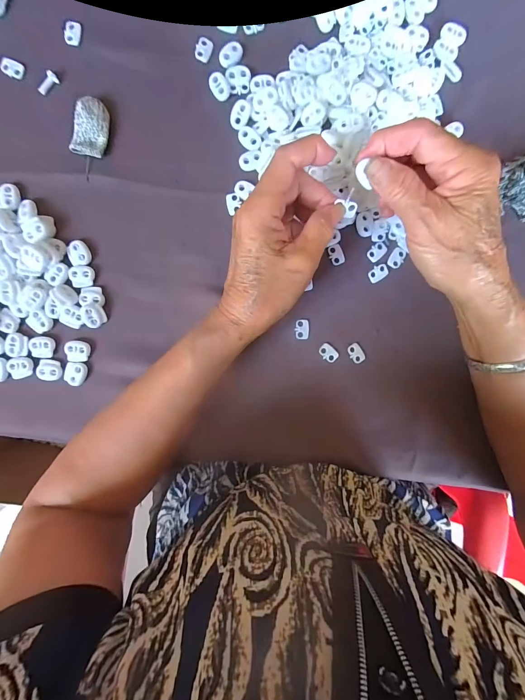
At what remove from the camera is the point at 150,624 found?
16.6cm

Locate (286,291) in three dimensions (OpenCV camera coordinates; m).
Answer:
(0.017, -0.041, 0.226)

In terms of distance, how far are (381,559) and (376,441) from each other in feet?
0.408

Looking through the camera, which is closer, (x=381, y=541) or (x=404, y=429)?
(x=381, y=541)

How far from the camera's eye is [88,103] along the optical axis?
0.911ft

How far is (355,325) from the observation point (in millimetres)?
310

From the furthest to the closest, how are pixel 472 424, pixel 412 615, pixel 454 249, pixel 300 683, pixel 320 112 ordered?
1. pixel 472 424
2. pixel 320 112
3. pixel 454 249
4. pixel 412 615
5. pixel 300 683

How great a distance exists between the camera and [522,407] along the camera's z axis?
0.259 m

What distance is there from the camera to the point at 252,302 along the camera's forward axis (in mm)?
226

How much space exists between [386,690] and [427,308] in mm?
266

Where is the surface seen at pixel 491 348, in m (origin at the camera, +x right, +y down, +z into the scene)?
(0.174, -0.001, 0.247)

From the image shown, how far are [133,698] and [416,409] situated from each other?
0.933 feet

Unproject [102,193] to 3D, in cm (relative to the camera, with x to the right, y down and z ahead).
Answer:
(-14.5, -14.1, 29.3)

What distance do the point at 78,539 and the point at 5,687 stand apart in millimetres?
113

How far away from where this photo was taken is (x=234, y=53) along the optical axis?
0.932 feet

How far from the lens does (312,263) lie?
22.4 centimetres

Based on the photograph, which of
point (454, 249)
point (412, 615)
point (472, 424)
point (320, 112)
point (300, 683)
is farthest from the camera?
point (472, 424)

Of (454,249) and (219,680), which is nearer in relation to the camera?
(219,680)

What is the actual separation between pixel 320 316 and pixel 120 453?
0.680ft

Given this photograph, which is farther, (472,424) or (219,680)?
(472,424)

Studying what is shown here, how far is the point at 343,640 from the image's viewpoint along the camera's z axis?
0.154 m

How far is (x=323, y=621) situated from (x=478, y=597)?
96 millimetres

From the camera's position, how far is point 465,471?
1.047ft
